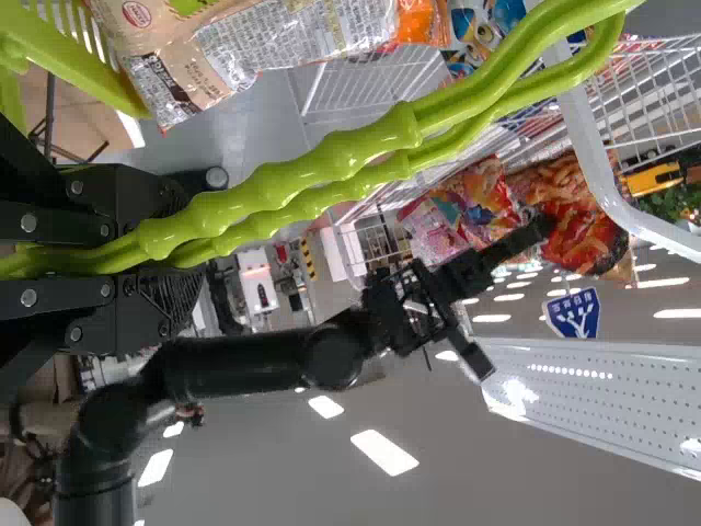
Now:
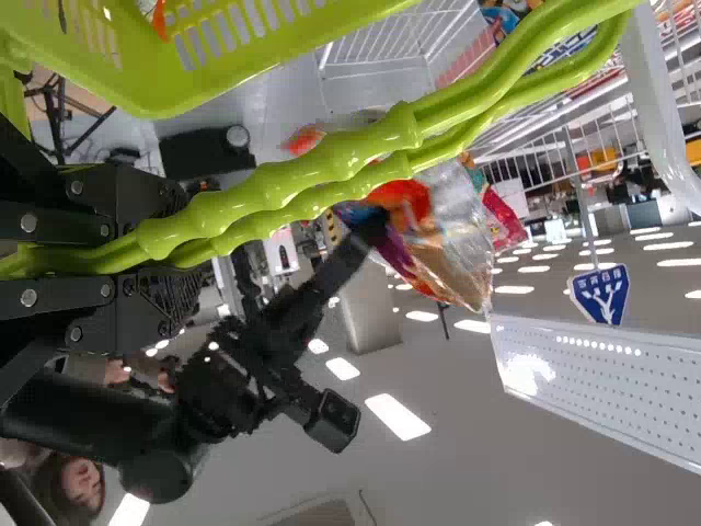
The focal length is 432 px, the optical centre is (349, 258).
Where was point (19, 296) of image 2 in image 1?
on the gripper
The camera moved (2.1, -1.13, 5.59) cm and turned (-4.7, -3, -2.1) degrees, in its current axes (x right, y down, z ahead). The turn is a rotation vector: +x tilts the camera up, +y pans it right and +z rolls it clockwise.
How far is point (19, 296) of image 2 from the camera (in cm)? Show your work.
Match in image 1: it moves with the camera, so can't triangulate
Depth ≈ 12.0 cm
